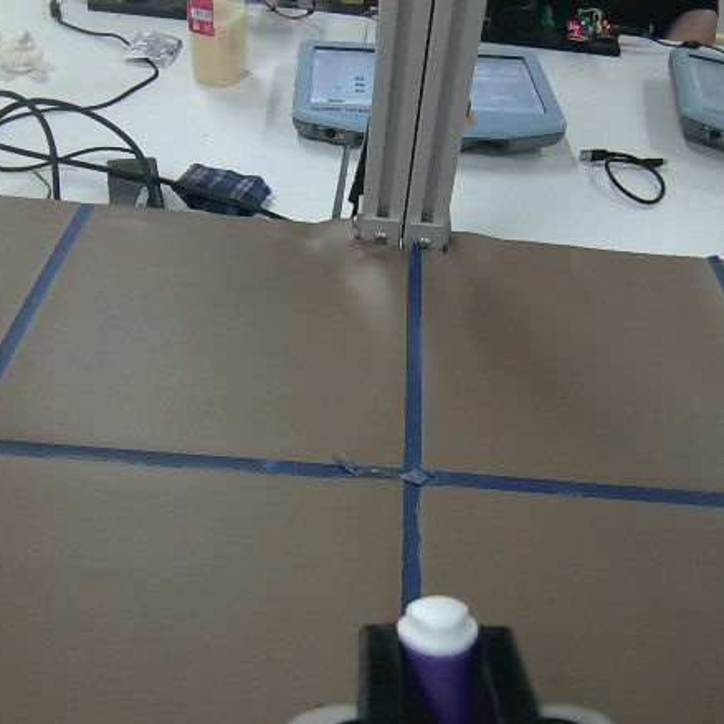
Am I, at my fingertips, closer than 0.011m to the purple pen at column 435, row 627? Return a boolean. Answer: False
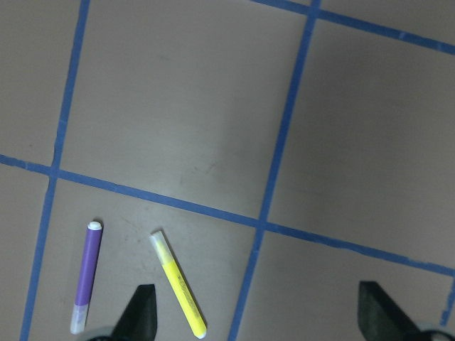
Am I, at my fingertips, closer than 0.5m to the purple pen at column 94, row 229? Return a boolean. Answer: True
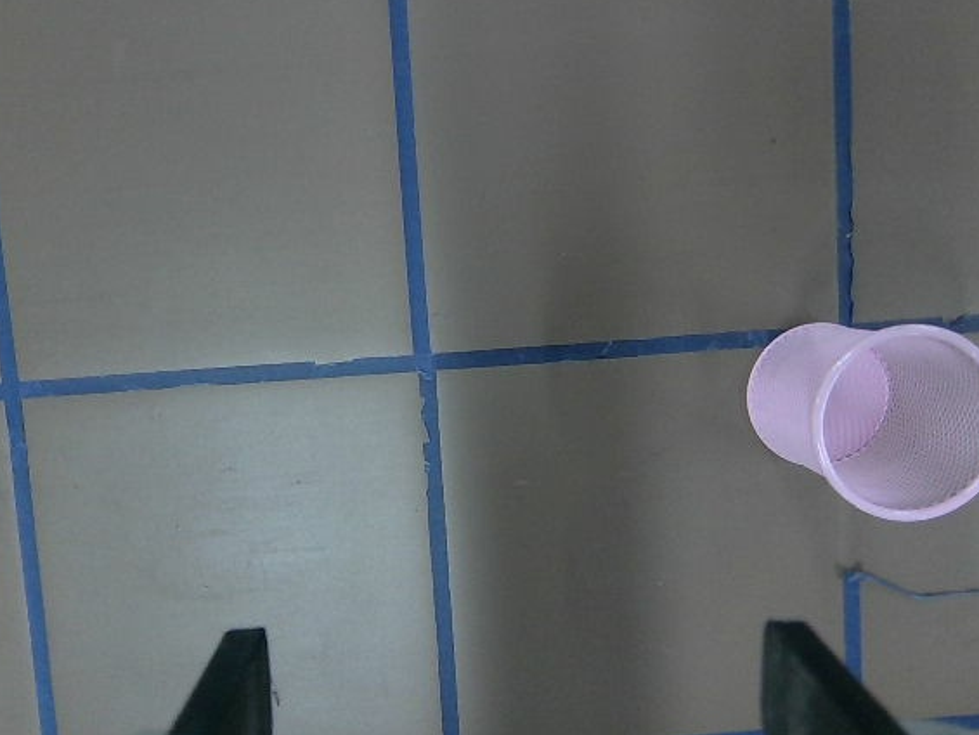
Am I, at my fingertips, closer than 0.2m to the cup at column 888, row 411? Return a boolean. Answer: False
